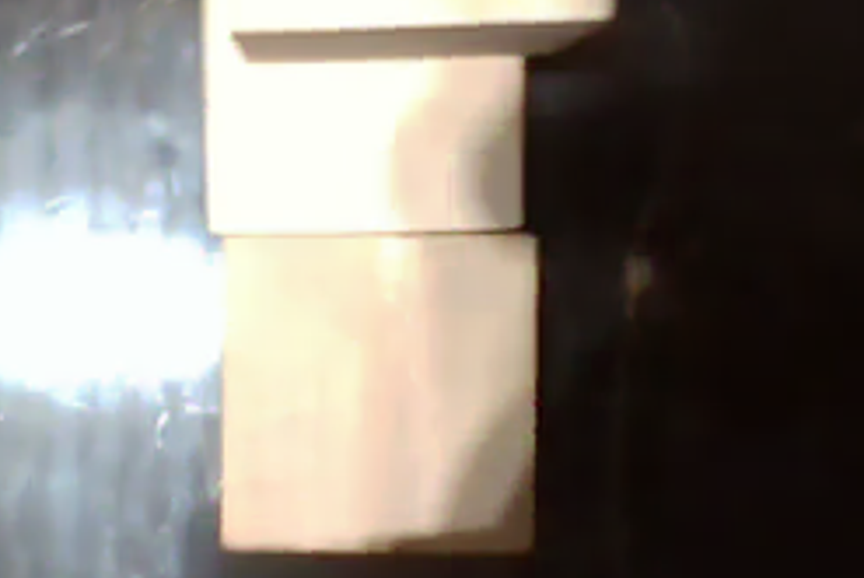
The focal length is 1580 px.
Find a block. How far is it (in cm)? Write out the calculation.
Location: (379, 373)
Endpoints: (379, 239), (379, 551)
Span in the image = 551 − 239 = 312 px
Actual span ≈ 4.9 cm
Distance from the camera = focal length × actual span ÷ span in the image = 1580 × 4.9 ÷ 312 = 24.8 cm
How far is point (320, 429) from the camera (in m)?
0.25
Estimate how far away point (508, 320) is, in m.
0.25
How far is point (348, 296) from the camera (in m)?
0.25
